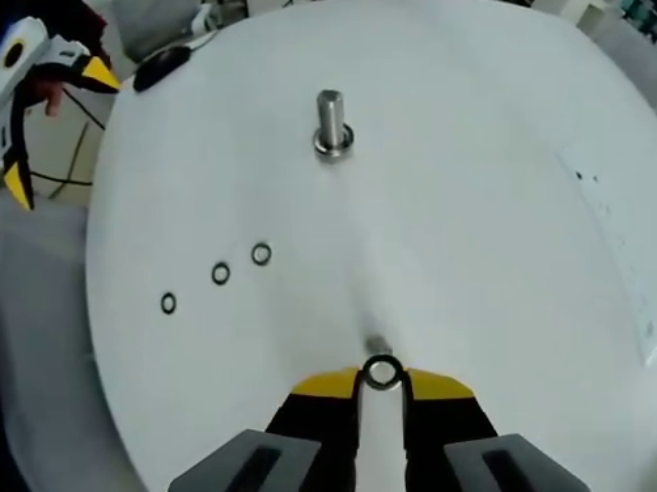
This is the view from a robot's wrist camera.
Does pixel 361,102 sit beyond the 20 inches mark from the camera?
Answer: nope
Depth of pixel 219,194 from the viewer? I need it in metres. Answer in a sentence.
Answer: Pixel 219,194 appears at a camera distance of 0.241 metres.
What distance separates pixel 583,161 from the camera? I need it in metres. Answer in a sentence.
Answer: Pixel 583,161 sits 0.220 metres from the camera.
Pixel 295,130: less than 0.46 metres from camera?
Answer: yep
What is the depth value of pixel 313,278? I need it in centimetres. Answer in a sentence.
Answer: The camera sees pixel 313,278 at a depth of 20.9 centimetres.
